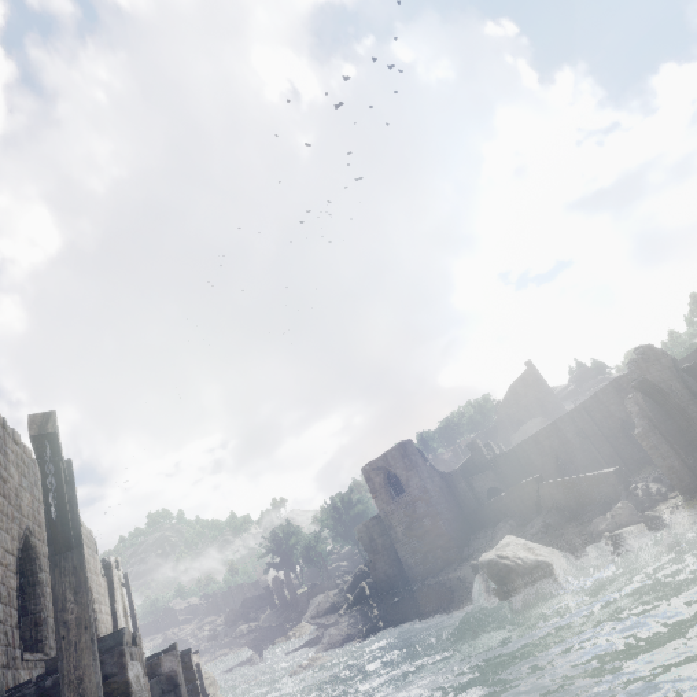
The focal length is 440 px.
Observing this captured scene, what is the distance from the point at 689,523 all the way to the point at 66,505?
26177 millimetres

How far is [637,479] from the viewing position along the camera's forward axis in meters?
31.5

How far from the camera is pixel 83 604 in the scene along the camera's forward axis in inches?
151

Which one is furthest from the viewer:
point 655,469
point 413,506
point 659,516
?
point 413,506

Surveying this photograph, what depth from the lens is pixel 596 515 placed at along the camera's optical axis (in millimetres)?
28430

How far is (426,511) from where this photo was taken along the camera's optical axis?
3975cm

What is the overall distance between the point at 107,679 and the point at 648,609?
1886 cm

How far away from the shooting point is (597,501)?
28722 millimetres

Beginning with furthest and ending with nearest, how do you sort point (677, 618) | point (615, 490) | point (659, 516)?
point (615, 490) → point (659, 516) → point (677, 618)

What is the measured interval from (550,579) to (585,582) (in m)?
1.88

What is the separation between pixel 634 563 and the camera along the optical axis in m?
20.2

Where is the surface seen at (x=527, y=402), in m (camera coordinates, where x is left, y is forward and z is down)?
(-31.41, 78.06, 9.96)

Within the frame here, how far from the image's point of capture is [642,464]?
3511cm

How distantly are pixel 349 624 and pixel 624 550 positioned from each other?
2636 centimetres

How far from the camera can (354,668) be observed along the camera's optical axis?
88.6 ft

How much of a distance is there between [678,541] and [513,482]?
27.4 meters

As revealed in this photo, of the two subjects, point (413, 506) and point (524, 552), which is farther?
point (413, 506)

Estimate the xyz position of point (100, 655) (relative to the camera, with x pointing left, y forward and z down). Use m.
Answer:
(3.80, 6.50, 4.73)

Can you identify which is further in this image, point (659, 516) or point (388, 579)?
point (388, 579)

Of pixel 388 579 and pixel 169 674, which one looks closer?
pixel 169 674

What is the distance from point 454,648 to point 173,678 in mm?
15214

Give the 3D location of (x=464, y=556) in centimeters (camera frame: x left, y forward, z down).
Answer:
(-971, 3683, 1768)

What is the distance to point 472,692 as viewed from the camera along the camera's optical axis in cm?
1551
